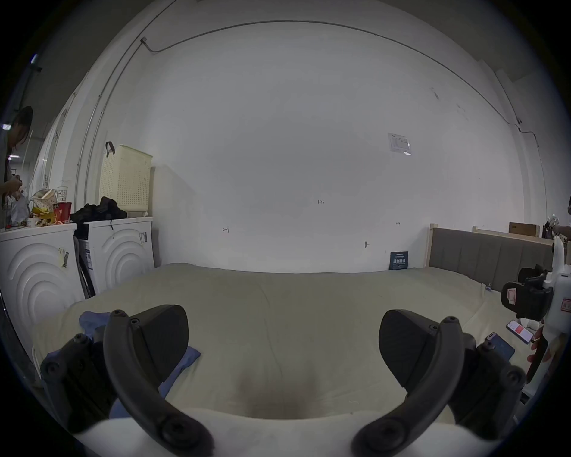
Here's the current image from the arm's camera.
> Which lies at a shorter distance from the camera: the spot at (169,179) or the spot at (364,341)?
the spot at (364,341)
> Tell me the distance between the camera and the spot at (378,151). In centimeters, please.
104.9 centimetres
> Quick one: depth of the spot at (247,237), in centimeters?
111.9 centimetres
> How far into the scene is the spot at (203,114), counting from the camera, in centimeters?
105.7 centimetres
